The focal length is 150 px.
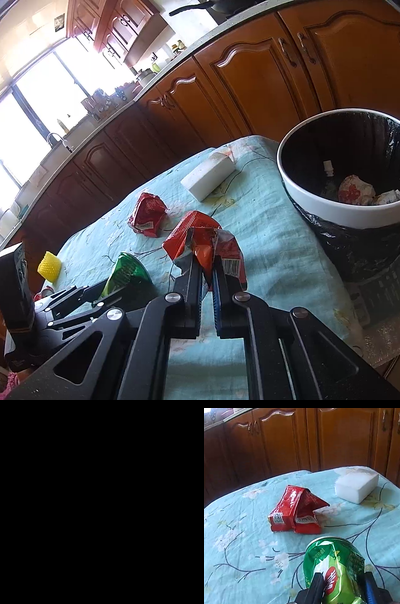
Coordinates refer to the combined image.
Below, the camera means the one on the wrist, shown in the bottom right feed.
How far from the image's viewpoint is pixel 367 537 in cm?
18.2

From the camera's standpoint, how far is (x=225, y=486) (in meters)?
1.363

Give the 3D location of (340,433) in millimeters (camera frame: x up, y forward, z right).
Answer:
(379, 723, 169)

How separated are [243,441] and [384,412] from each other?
1.024m

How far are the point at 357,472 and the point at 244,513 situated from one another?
224mm

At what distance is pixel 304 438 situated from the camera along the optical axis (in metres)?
0.853

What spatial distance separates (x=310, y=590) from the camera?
0.091 metres

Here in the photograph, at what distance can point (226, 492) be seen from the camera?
139.0 centimetres

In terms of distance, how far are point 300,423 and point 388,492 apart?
2.433ft

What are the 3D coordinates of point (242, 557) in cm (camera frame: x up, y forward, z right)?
(-6.7, 19.9, -8.7)

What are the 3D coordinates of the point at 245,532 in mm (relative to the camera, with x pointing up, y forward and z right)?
(-39, 239, -94)

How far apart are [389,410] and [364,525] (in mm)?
622

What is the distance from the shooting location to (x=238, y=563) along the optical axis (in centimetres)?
19.3

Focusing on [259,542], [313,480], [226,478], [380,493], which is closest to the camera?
[259,542]

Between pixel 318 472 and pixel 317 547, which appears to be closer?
pixel 317 547

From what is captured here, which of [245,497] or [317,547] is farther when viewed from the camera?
[245,497]

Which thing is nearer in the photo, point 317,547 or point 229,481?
point 317,547

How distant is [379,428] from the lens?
1.937 ft

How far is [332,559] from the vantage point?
107 mm

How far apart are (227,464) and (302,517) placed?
1392 mm

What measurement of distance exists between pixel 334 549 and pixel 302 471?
18.40 inches

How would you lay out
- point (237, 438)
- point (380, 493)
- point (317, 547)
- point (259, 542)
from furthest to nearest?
1. point (237, 438)
2. point (380, 493)
3. point (259, 542)
4. point (317, 547)

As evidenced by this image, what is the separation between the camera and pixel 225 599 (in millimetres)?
153
